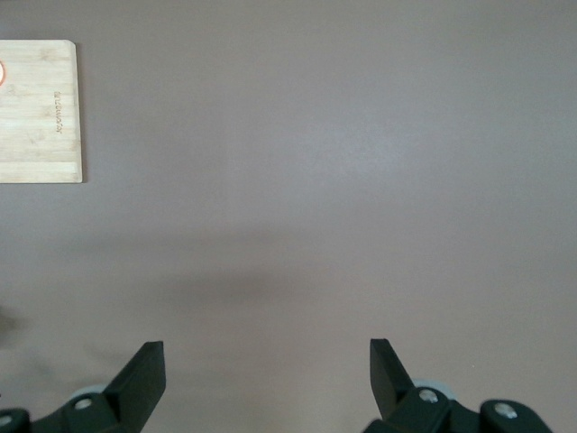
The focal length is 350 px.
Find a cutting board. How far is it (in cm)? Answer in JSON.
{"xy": [39, 77], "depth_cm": 58.5}
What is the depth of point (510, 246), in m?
0.605
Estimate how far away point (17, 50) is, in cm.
58.2
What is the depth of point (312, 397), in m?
0.644
